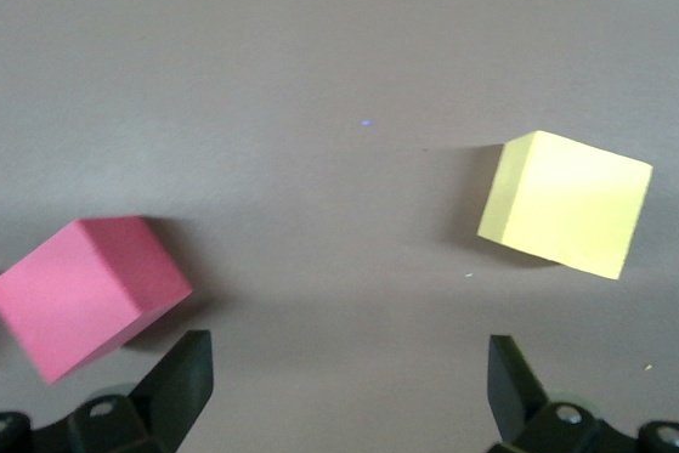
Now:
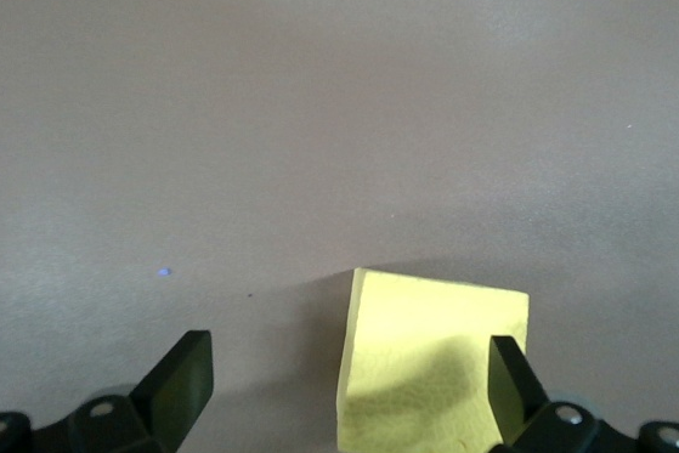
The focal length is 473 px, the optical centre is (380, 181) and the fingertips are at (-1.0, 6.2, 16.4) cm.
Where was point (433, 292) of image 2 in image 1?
[583, 156]
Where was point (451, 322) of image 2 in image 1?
[590, 187]
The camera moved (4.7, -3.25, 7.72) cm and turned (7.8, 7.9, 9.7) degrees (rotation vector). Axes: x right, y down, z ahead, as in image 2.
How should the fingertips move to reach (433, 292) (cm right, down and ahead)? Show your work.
In image 1: (583, 156)
Lens distortion: small
With the camera's turn undone = (583, 156) rotated by (-7.8, -7.9, -9.7) degrees = (508, 193)
Parallax in y = 193 - 292 = -99 px
Pixels from centre = 193 - 181 = 12 px
Depth = (focal length * move down - pixels from centre * move ahead) / parallax = (473 * (-3.25) - 12 * 7.72) / (-99) = (-1537.25 - 92.64) / (-99) = -1629.89 / (-99) = 16.5 cm
Right of the camera = (x - centre x) * depth / focal length = (433 - 380) * 16.5 / 473 = 1.8 cm
Down from the camera = (y - centre y) * depth / focal length = (292 - 181) * 16.5 / 473 = 3.9 cm
Offset = (right, down, depth) - fingertips = (1.8, 3.9, 16.5) - (-1.0, 6.2, 16.4) = (2.8, -2.3, 0.1) cm
Between the fingers? no
